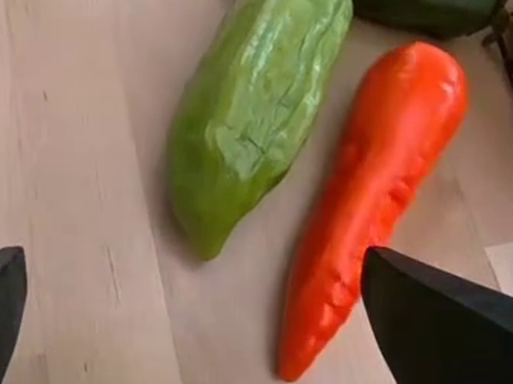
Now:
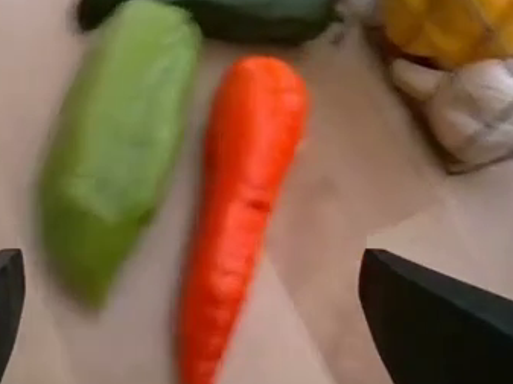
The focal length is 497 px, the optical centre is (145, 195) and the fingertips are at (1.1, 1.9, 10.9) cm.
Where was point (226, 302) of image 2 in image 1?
[348, 285]
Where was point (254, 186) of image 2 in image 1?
[398, 177]
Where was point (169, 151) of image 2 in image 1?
[310, 121]
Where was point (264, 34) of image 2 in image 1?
[418, 20]
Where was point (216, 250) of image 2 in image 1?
[344, 233]
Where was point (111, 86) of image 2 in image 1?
[266, 43]
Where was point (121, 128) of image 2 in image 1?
[268, 87]
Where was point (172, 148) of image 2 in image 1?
[312, 119]
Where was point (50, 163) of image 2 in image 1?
[185, 111]
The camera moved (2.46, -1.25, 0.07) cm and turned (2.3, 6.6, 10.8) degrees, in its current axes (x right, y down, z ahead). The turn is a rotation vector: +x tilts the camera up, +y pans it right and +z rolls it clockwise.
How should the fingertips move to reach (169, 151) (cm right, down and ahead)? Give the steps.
Same point in image 1: (310, 121)
Lens distortion: small
Corrected for the turn = (310, 121) rotated by (-2.3, -6.6, -10.8) degrees = (234, 120)
Shift in x = 234 - 169 = 65 px
Pixels from centre = 234 - 145 = 89 px
Depth = (focal length * move right - pixels from centre * move ahead) / shift = (497 * 2.46 - 89 * 0.07) / 65 = (1222.62 - 6.23) / 65 = 1216.39 / 65 = 18.7 cm
Right of the camera = (x - centre x) * depth / focal length = (169 - 145) * 18.7 / 497 = 0.9 cm
Down from the camera = (y - centre y) * depth / focal length = (151 - 195) * 18.7 / 497 = -1.7 cm
From the fingertips = (right, down, depth) - fingertips = (0.9, -1.7, 18.7) - (1.1, 1.9, 10.9) = (-0.2, -3.6, 7.8) cm
Between the fingers? no
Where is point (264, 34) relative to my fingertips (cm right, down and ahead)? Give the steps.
Same point in image 1: (418, 20)
Lens distortion: small
Corrected for the turn = (418, 20) rotated by (-2.3, -6.6, -10.8) degrees = (312, 10)
Shift in x = 312 - 264 = 48 px
Pixels from centre = 312 - 145 = 167 px
Depth = (focal length * move right - pixels from centre * move ahead) / shift = (497 * 2.46 - 167 * 0.07) / 48 = (1222.62 - 11.69) / 48 = 1210.93 / 48 = 25.2 cm
Right of the camera = (x - centre x) * depth / focal length = (264 - 145) * 25.2 / 497 = 6.0 cm
Down from the camera = (y - centre y) * depth / focal length = (34 - 195) * 25.2 / 497 = -8.2 cm
From the fingertips = (right, down, depth) - fingertips = (6.0, -8.2, 25.2) - (1.1, 1.9, 10.9) = (4.9, -10.1, 14.3) cm
Between the fingers? no
